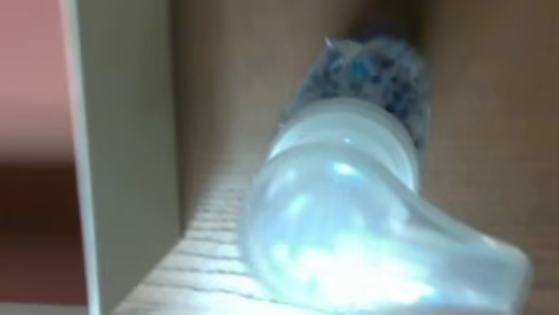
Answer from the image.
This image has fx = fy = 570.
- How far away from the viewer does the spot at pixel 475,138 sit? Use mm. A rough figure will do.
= 263
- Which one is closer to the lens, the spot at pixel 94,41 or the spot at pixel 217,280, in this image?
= spot at pixel 94,41
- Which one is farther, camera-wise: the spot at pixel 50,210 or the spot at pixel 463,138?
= spot at pixel 50,210
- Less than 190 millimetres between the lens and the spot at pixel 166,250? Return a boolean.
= False
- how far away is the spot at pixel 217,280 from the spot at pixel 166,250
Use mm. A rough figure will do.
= 38
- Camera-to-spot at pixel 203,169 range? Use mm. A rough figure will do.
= 289
